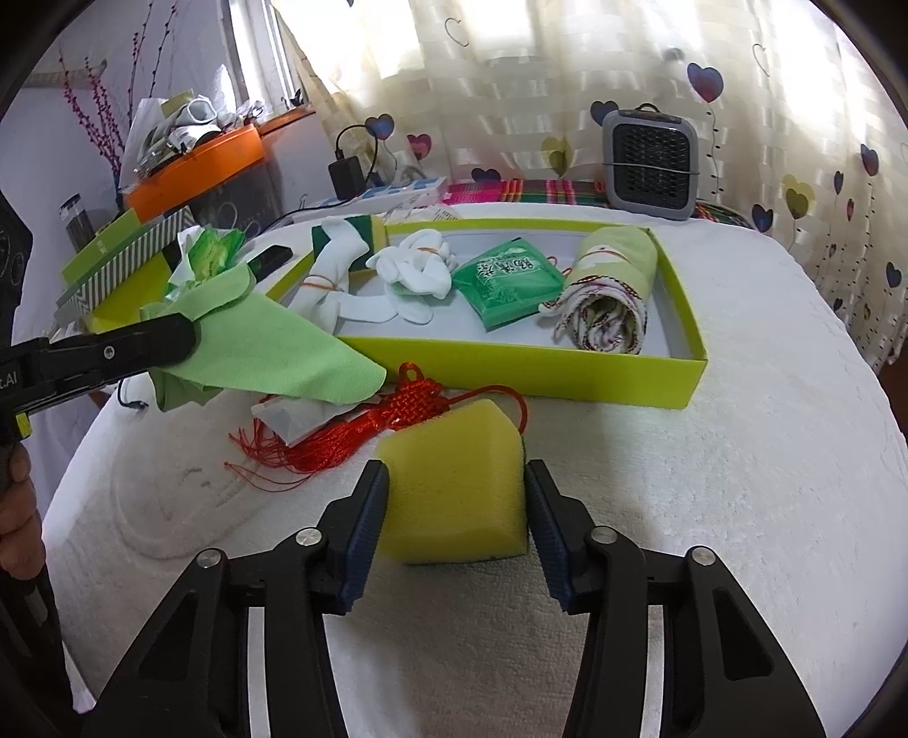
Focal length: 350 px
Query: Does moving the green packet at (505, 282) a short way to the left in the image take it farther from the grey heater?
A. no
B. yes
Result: B
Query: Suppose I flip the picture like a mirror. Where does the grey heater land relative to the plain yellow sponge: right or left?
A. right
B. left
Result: B
